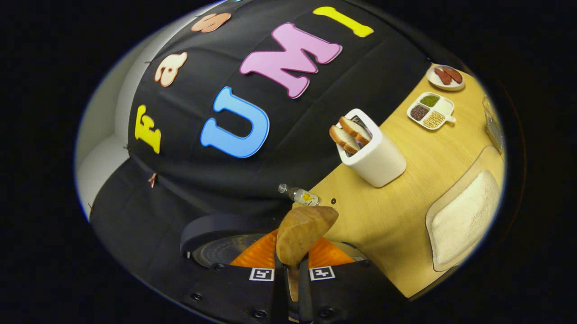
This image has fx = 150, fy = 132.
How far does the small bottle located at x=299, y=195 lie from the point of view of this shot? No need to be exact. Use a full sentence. The camera is separated from the small bottle located at x=299, y=195 by 56 cm.
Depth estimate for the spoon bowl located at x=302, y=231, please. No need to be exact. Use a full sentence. The spoon bowl located at x=302, y=231 is at a depth of 8 cm.
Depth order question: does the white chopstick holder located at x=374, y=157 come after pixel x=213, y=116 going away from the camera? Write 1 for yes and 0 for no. 0
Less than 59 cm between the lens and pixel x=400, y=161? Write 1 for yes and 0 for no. 1
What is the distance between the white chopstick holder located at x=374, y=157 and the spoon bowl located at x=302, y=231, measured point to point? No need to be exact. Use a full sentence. A straight line from the white chopstick holder located at x=374, y=157 to the spoon bowl located at x=302, y=231 would be 28 cm long.
